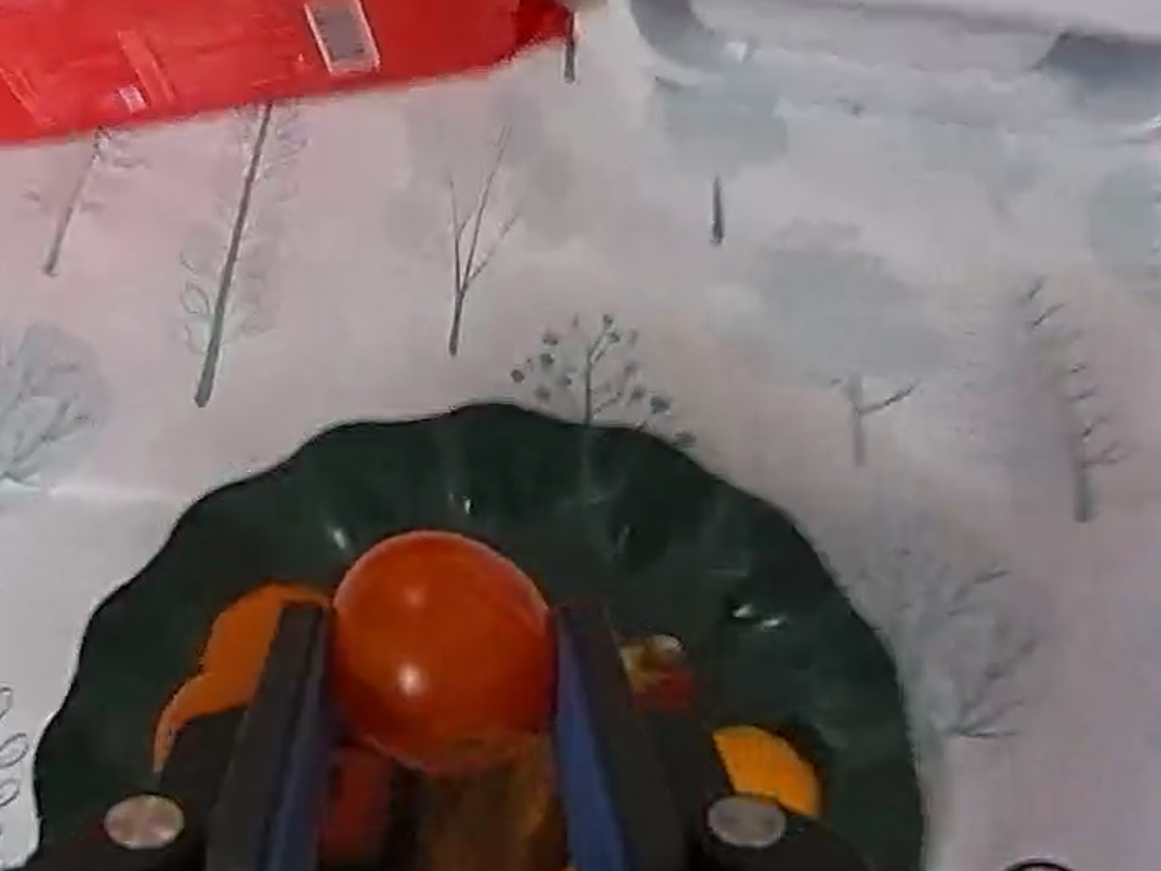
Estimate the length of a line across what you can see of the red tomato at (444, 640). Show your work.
Physical size ≈ 2.9 cm
Edge pixels: (444, 532), (444, 776)
Size in pixels = 776 − 532 = 244 px
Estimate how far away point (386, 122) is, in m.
0.410
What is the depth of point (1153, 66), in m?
0.305
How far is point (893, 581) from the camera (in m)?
0.274
